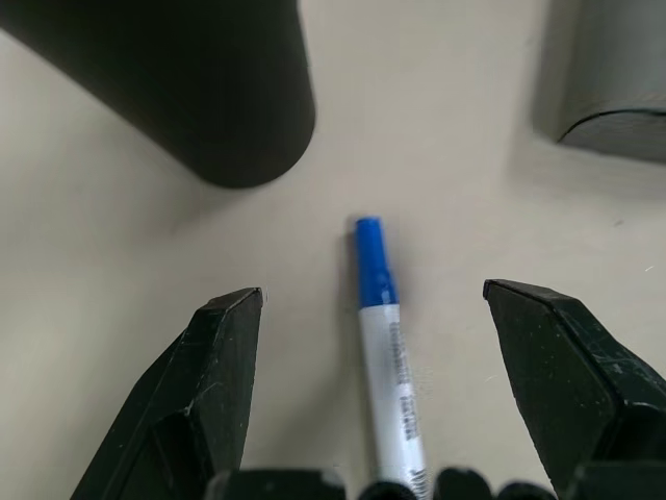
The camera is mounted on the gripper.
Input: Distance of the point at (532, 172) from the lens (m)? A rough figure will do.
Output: approximately 0.16 m
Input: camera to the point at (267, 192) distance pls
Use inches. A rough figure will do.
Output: approximately 7 in
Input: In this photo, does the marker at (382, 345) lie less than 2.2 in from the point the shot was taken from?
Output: no
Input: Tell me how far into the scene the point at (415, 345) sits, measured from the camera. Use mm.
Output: approximately 142 mm
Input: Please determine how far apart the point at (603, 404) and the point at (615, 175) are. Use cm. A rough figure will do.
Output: approximately 12 cm
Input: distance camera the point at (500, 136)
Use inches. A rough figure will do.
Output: approximately 6 in
